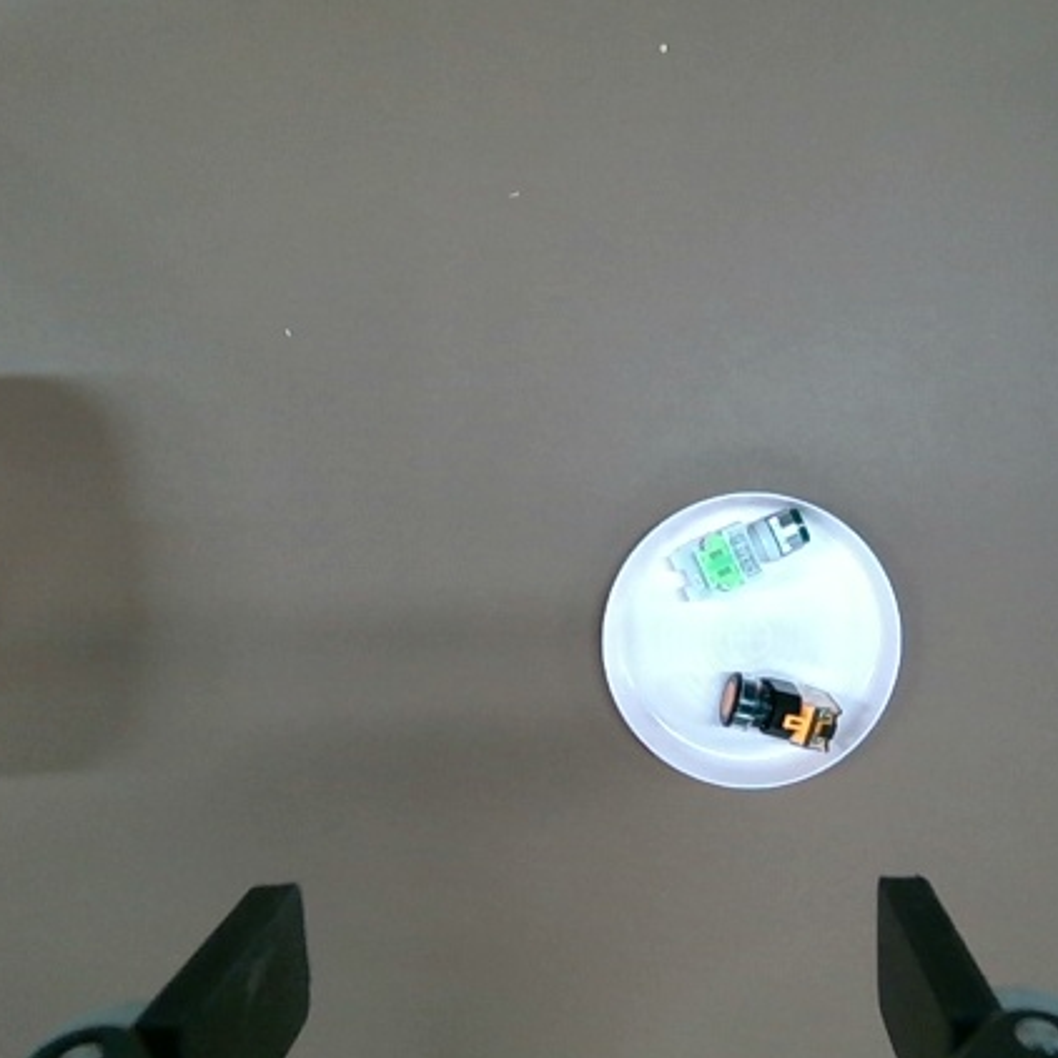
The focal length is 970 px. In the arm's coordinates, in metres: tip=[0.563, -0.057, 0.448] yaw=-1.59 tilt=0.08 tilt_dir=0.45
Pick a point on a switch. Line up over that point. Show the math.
Switch: pixel (775, 710)
Spot straight below the gripper: (658, 608)
Offset right in the picture ≈ 0.070 m
Offset up in the picture ≈ -0.060 m
Picture right, in the arm's axes = (cos(yaw), sin(yaw)) = (cos(-1.59), sin(-1.59)) = (-0.019, -1.000)
Picture up, in the arm's axes = (-sin(yaw), cos(yaw)) = (1.000, -0.019)
Move = offset right × picture right + offset up × picture up = 0.070 × (-0.019, -1.000) + (-0.060) × (1.000, -0.019) = (-0.061, -0.069) m
New position = tip + move = (0.563, -0.057) + (-0.061, -0.069) = (0.502, -0.126) m
Length of the move = √((-0.061)² + (-0.069)²) = 0.092 m
Already lined up (within 0.02 m)? 0.092 ≥ 0.02, so no
